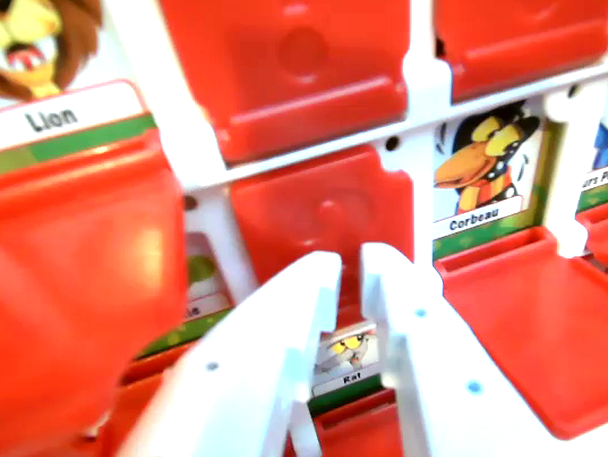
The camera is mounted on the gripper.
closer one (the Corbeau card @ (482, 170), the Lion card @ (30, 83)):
The Lion card
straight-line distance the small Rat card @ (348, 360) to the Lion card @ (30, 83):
80 mm
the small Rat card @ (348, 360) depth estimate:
94 mm
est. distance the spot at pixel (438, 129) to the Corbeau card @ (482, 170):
14 mm
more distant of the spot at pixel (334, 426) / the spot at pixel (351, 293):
The spot at pixel (334, 426)
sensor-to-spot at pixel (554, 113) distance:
62 mm
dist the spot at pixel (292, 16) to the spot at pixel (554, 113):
46 mm
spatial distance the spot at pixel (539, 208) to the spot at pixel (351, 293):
43 mm
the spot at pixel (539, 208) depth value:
79 mm
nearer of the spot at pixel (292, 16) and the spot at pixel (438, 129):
The spot at pixel (292, 16)
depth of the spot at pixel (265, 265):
62 mm
